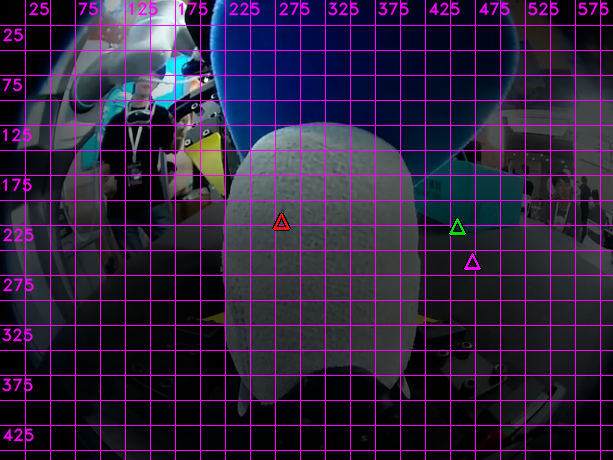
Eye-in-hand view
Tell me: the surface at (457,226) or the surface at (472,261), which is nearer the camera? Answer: The surface at (472,261).
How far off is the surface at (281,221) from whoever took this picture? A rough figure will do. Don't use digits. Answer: Five centimetres.
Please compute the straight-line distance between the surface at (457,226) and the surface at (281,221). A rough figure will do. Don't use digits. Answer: Forty-one centimetres.
